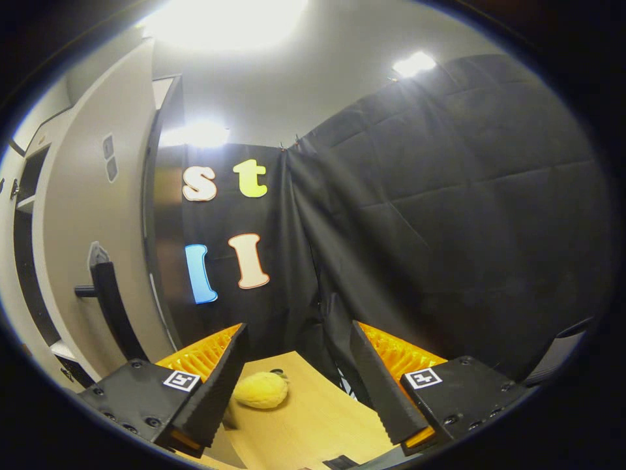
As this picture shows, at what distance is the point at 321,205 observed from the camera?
1050 millimetres

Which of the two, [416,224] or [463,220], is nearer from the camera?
[463,220]

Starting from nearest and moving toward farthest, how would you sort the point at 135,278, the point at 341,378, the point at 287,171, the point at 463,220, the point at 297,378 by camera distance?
1. the point at 135,278
2. the point at 463,220
3. the point at 297,378
4. the point at 341,378
5. the point at 287,171

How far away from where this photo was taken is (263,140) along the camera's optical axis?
4.427 ft

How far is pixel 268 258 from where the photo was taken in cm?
109.4

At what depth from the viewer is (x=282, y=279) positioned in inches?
44.53

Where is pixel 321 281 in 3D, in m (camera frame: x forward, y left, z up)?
(1.078, -0.045, -0.276)

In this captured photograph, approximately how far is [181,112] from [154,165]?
27.8cm

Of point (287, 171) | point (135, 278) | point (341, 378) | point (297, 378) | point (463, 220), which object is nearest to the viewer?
point (135, 278)

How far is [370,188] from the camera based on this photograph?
0.809 m

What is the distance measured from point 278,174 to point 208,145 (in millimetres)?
485

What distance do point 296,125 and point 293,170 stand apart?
21.80 inches

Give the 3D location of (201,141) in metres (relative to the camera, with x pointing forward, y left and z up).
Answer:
(0.944, 0.621, 0.611)

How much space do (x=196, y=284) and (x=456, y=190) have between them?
106.6 centimetres

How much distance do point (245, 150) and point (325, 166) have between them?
1.729 ft

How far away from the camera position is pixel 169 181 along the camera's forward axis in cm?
34.8

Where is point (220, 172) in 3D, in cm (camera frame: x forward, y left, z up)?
(100.1, 49.7, 39.2)

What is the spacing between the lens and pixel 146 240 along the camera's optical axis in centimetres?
23.7

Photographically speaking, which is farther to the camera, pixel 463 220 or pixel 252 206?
pixel 252 206

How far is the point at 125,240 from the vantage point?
212 mm

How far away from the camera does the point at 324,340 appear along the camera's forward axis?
1.005 meters

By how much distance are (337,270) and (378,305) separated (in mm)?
268

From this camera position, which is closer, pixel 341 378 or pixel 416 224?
pixel 416 224
